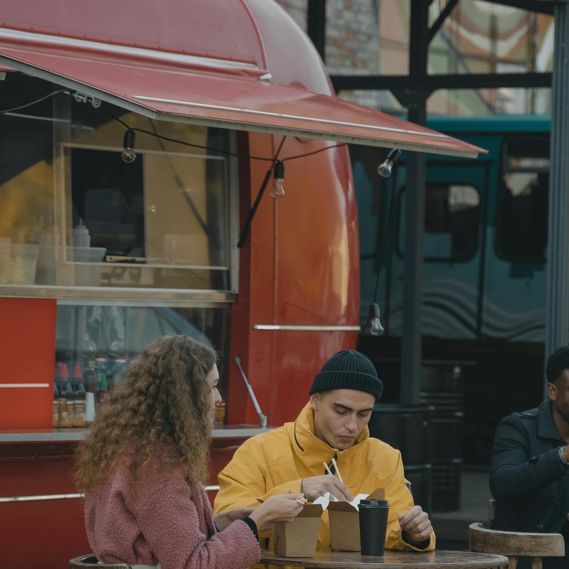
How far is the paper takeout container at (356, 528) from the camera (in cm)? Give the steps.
Endpoints: (376, 489), (376, 556)
True size ≈ 21.5 cm
Size in pixels = 556 - 489 = 67 px
Focal length ≈ 1880 px
Depth = focal length * true size / size in pixels = 1880 * 21.5 / 67 = 603.3 cm
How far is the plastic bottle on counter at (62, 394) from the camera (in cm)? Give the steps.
Endpoints: (63, 361), (62, 428)
True size ≈ 29.1 cm
Size in pixels = sqrt((63 - 62)^2 + (428 - 361)^2) = 67 px
Depth = focal length * true size / size in pixels = 1880 * 29.1 / 67 = 816.5 cm
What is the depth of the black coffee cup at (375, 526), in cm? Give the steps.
Endpoints: (374, 499), (368, 556)
True size ≈ 18.2 cm
Size in pixels = sqrt((374 - 368)^2 + (556 - 499)^2) = 57 px
Depth = focal length * true size / size in pixels = 1880 * 18.2 / 57 = 600.3 cm
